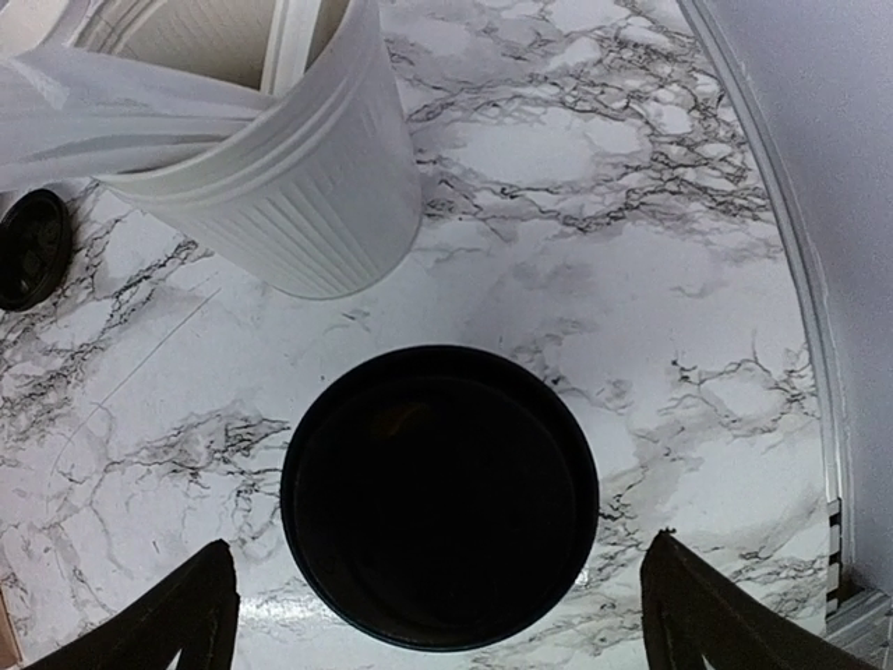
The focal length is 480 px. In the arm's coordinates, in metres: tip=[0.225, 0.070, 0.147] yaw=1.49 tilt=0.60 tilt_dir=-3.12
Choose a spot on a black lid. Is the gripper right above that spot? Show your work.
Black lid: at (35, 229)
Where the gripper would land: (446, 540)
Error right in the picture ≈ -0.304 m
Error up in the picture ≈ 0.154 m
Picture right, in the arm's axes = (cos(yaw), sin(yaw)) = (cos(1.49), sin(1.49)) = (0.081, 0.997)
Picture up, in the arm's axes = (-sin(yaw), cos(yaw)) = (-0.997, 0.081)
Move = error right · picture right + error up · picture up = -0.304 · (0.081, 0.997) + 0.154 · (-0.997, 0.081) = (-0.178, -0.291) m
New position = tip + move = (0.225, 0.070) + (-0.178, -0.291) = (0.047, -0.221) m
Distance to move = √((-0.178)² + (-0.291)²) = 0.341 m
Lined up (within 0.02 m)? 0.341 ≥ 0.02, so no
